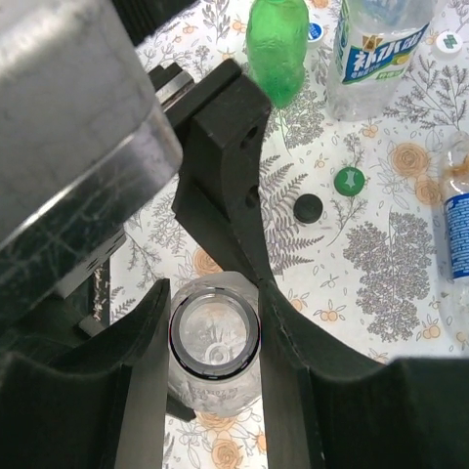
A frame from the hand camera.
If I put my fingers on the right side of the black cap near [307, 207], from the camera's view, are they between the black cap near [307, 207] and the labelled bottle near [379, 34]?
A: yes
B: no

A

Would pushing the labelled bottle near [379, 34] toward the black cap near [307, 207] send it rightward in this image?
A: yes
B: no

B

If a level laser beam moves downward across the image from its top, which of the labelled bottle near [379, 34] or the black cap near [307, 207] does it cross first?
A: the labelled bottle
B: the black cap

A

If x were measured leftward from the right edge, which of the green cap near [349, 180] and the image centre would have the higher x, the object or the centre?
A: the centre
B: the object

A

